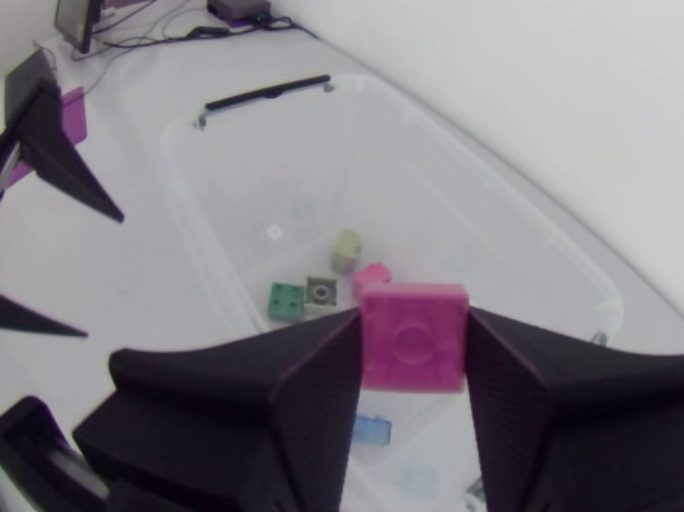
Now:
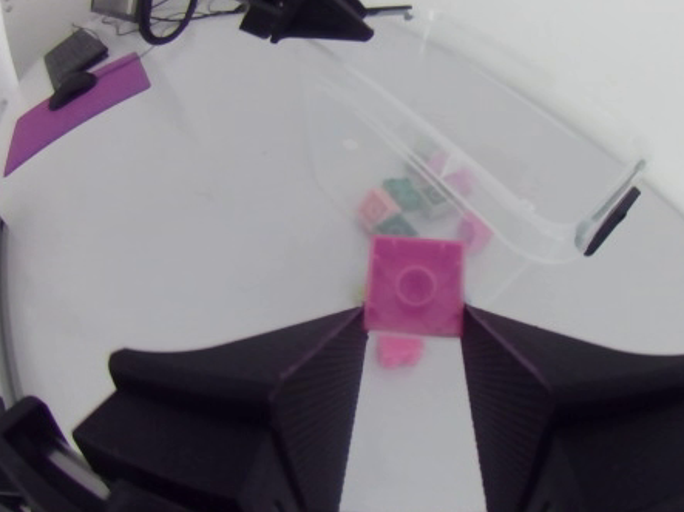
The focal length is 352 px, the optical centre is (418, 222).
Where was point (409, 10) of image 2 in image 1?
[329, 80]
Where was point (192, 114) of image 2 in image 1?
[119, 181]
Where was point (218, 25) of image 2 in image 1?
[165, 57]
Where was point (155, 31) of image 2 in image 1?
[102, 61]
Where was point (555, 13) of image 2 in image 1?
[529, 55]
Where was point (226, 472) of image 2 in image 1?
on the gripper
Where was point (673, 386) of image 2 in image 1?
on the gripper
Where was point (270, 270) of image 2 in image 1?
hidden
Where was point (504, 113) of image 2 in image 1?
[441, 222]
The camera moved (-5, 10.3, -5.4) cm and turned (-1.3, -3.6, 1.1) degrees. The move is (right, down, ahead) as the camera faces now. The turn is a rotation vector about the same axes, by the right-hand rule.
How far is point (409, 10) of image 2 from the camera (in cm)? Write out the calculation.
Match in image 1: (329, 80)
Lens distortion: too large to triangulate
Depth ≈ 31.9 cm
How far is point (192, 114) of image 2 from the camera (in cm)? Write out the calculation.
Match in image 1: (119, 181)
Lens distortion: too large to triangulate
Depth ≈ 42.1 cm
